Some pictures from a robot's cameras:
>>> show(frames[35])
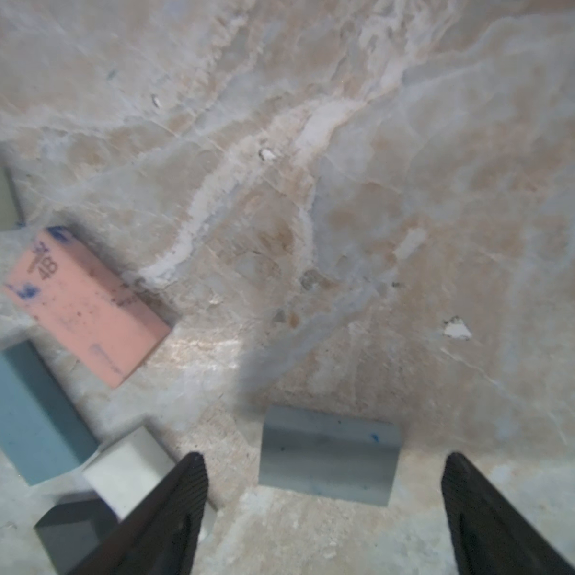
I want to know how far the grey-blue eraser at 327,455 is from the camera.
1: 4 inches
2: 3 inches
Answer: 1
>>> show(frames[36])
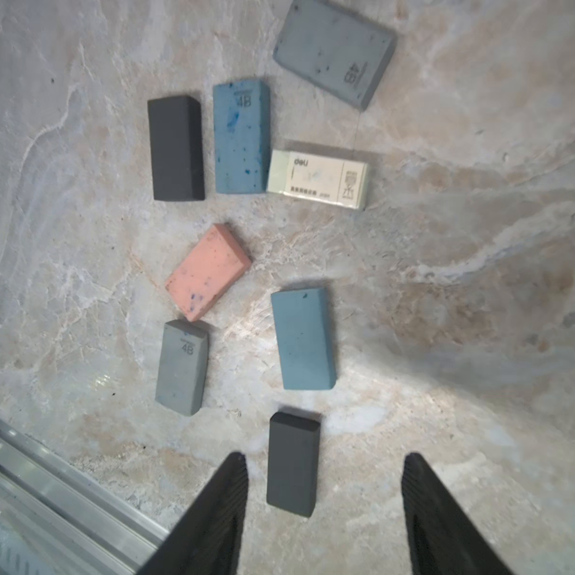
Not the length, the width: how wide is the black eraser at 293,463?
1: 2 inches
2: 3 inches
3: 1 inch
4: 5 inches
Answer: 3
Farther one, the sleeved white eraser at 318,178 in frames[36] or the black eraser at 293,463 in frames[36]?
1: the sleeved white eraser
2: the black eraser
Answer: 2
